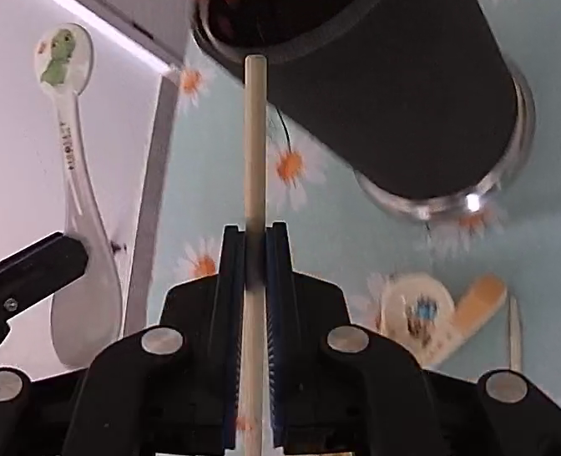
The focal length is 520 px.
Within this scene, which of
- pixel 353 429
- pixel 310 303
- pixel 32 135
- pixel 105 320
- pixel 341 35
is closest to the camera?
pixel 353 429

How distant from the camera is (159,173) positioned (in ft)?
5.977

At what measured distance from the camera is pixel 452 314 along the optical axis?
0.826 ft

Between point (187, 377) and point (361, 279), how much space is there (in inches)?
9.12

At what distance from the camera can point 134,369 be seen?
7.4 cm

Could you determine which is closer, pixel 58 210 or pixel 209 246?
pixel 209 246

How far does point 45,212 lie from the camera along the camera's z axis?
143.8 cm

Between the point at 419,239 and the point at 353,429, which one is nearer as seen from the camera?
the point at 353,429

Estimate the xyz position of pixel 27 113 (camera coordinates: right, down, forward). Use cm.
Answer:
(-76.8, -32.3, 139.6)

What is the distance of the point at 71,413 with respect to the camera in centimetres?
7.1

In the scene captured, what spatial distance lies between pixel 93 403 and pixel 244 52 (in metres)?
0.138

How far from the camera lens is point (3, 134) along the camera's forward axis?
132.4cm

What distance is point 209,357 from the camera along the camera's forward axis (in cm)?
8.4

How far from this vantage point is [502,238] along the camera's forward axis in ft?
0.849

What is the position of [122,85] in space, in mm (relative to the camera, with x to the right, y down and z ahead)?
(-574, -503, 1742)

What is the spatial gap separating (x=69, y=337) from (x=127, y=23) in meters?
1.666

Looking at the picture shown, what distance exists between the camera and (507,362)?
0.239m

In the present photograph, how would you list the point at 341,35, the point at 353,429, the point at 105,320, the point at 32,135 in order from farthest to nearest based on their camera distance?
the point at 32,135, the point at 105,320, the point at 341,35, the point at 353,429

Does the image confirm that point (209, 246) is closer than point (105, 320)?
No

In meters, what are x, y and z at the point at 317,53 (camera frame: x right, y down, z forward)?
(0.012, -0.055, 0.156)

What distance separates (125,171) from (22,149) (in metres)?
0.422

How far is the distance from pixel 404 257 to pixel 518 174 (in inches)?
3.13

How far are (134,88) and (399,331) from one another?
68.17 inches
